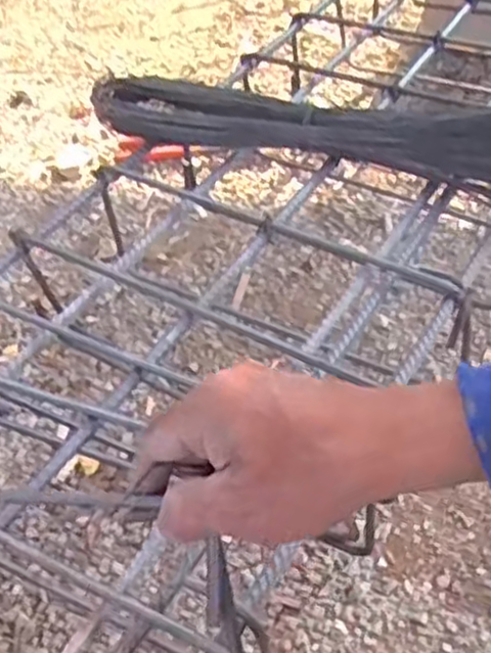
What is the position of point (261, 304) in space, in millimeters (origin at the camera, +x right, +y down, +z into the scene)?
(19, -25, 850)

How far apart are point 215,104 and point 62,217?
0.367 m

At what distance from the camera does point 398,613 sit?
0.601m

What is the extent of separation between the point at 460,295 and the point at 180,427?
281 millimetres

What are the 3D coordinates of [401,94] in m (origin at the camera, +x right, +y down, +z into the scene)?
(0.148, -0.219, 0.706)

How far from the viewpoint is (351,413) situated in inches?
12.00

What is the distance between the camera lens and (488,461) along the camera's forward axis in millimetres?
289

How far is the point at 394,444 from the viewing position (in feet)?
0.958

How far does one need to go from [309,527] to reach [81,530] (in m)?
0.422

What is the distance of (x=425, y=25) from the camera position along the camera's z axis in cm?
111.4

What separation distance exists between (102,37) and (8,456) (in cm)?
78.9

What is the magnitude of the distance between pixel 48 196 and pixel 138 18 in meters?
0.447

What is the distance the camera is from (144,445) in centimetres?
33.6

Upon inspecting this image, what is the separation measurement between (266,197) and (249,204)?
2.5 centimetres

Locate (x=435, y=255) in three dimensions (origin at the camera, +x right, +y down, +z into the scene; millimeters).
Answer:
(222, -82, 871)

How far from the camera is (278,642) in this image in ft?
1.941

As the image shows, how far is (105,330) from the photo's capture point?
0.825 meters

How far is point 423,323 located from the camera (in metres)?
0.804
